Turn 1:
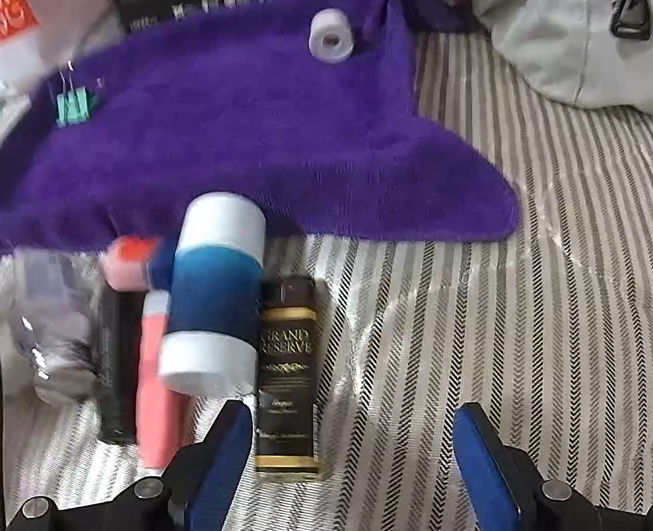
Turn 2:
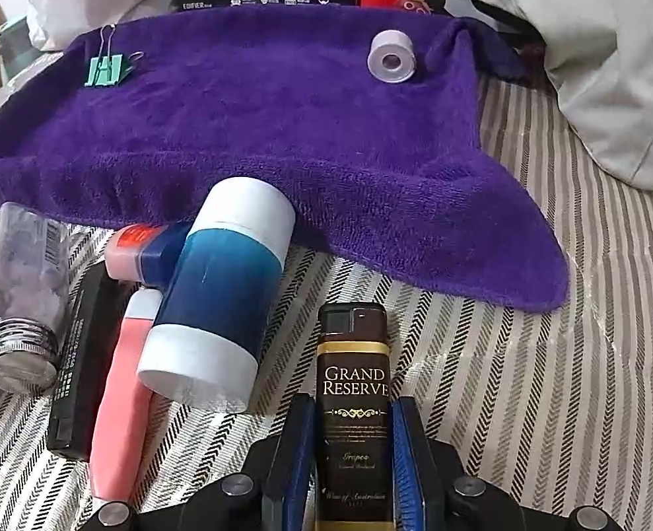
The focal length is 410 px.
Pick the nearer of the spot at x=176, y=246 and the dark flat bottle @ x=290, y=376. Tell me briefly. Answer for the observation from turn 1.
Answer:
Looks like the dark flat bottle @ x=290, y=376.
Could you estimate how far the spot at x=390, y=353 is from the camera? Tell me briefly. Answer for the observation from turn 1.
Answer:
That's 148 mm.
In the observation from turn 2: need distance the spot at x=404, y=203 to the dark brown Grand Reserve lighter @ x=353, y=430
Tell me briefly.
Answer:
72 mm
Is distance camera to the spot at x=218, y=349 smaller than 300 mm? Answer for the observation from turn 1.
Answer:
yes
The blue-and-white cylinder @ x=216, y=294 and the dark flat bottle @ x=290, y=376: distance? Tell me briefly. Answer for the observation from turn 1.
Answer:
Approximately 39 mm.
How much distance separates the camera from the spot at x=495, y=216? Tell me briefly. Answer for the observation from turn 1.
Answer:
163 mm from the camera.
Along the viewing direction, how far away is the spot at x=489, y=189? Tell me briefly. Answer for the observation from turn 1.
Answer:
About 163 mm from the camera.
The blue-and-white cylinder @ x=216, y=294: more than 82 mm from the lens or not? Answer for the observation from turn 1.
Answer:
yes
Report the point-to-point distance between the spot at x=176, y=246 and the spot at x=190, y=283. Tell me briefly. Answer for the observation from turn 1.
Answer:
Roughly 32 mm in a straight line.
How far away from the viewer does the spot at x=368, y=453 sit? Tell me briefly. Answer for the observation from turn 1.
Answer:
Looks like 130 mm.
